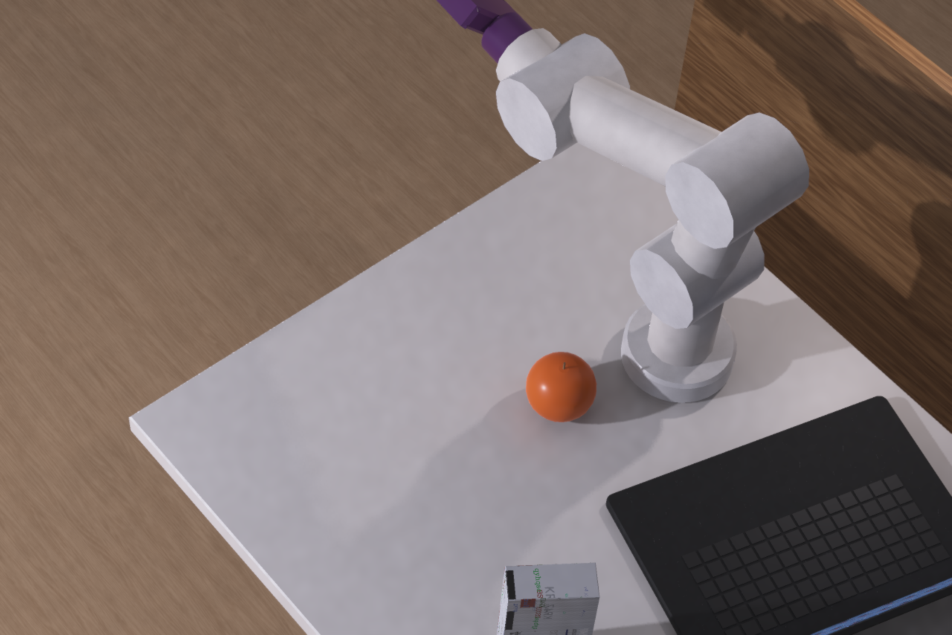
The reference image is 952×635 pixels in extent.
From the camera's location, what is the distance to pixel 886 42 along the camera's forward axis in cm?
227.8

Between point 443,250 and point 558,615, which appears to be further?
point 443,250

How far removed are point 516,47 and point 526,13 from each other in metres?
1.725

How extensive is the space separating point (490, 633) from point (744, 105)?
0.787 metres

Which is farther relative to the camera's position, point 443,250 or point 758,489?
point 443,250

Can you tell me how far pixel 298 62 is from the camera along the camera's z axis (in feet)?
12.462

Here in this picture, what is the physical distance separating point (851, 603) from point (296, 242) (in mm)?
1616

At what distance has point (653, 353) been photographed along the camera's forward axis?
2.305 metres

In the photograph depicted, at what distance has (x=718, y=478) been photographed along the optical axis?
2.240 m

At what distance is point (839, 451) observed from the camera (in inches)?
89.29

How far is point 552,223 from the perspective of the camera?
2.452 metres

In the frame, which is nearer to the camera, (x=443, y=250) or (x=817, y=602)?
(x=817, y=602)

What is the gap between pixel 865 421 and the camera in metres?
2.293

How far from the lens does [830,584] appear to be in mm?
2169

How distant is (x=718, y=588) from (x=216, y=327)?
4.836ft

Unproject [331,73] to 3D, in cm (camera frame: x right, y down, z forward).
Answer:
(-26.4, -44.4, 378.5)

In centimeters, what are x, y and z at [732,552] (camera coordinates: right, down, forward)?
(27.1, 24.8, 218.7)

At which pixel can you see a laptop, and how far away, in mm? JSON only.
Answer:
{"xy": [796, 530], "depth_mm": 2206}
